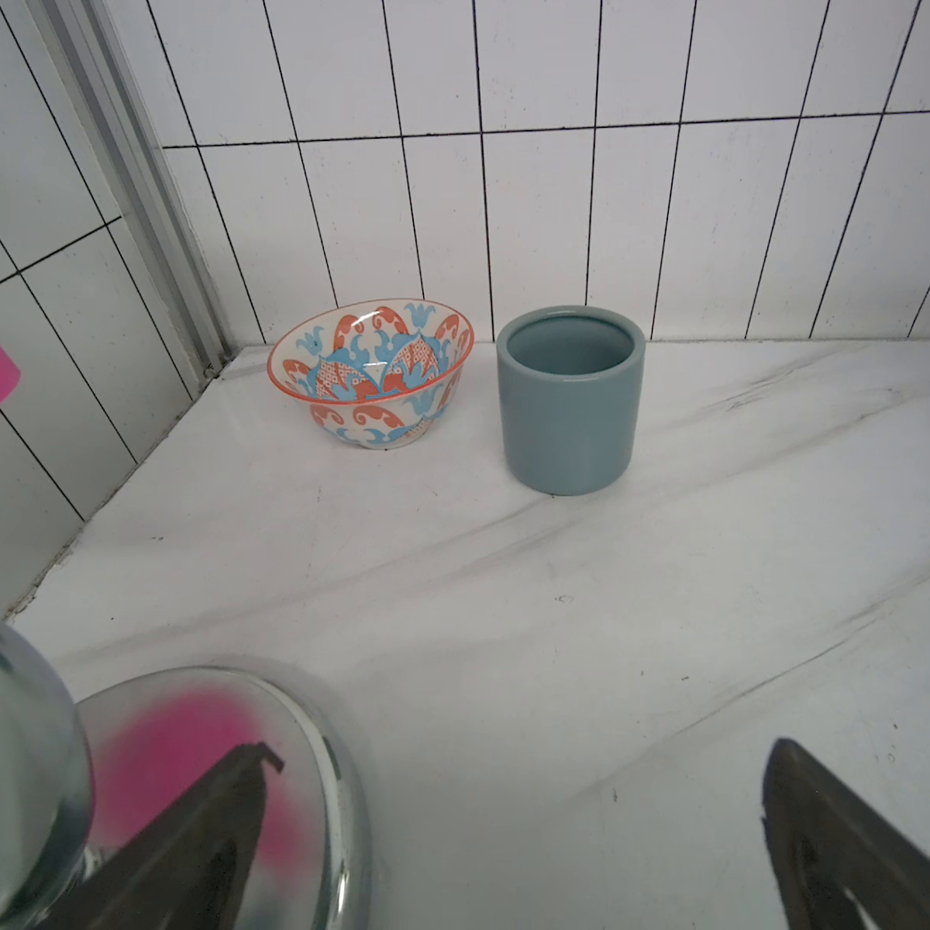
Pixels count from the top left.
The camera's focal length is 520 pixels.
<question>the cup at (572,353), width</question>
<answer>Just about 2.6 in.</answer>
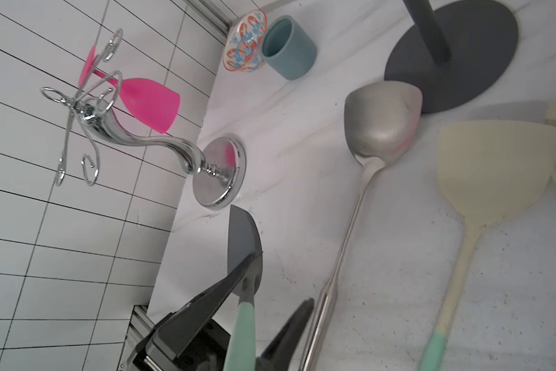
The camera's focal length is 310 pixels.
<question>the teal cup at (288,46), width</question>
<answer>Just about 3.9 in.</answer>
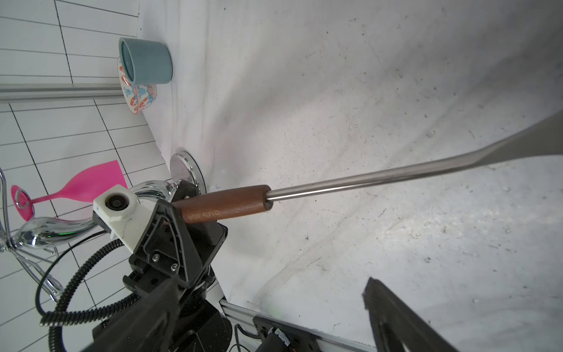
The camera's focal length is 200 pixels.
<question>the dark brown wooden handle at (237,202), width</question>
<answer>Just about 0.8 in.</answer>
